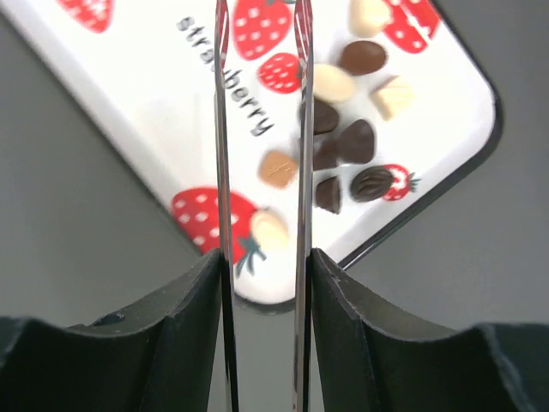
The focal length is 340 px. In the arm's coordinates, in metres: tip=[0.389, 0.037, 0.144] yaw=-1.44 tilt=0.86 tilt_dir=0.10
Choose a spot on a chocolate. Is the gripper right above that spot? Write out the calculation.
Chocolate: pixel (357, 142)
Spot straight below the gripper: (262, 232)
Offset right in the picture ~ 0.072 m
Offset up in the picture ~ 0.069 m
Picture right, in the arm's axes = (cos(yaw), sin(yaw)) = (cos(-1.44), sin(-1.44)) = (0.130, -0.991)
Picture up, in the arm's axes = (-sin(yaw), cos(yaw)) = (0.991, 0.130)
Move = offset right * picture right + offset up * picture up = 0.072 * (0.130, -0.991) + 0.069 * (0.991, 0.130) = (0.078, -0.062) m
Target = tip + move = (0.389, 0.037) + (0.078, -0.062) = (0.467, -0.025) m
Distance to move = sqrt(0.078**2 + (-0.062)**2) = 0.100 m
Lined up (within 0.02 m)? 0.100 >= 0.02, so no
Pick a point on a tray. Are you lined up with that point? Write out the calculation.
Tray: pixel (147, 112)
Spot straight below the gripper: (262, 232)
Offset right in the picture ~ -0.090 m
Offset up in the picture ~ 0.093 m
Picture right, in the arm's axes = (cos(yaw), sin(yaw)) = (cos(-1.44), sin(-1.44)) = (0.130, -0.991)
Picture up, in the arm's axes = (-sin(yaw), cos(yaw)) = (0.991, 0.130)
Move = offset right * picture right + offset up * picture up = -0.090 * (0.130, -0.991) + 0.093 * (0.991, 0.130) = (0.080, 0.101) m
Target = tip + move = (0.389, 0.037) + (0.080, 0.101) = (0.469, 0.138) m
Distance to move = sqrt(0.080**2 + 0.101**2) = 0.129 m
Lined up (within 0.02 m)? 0.129 >= 0.02, so no
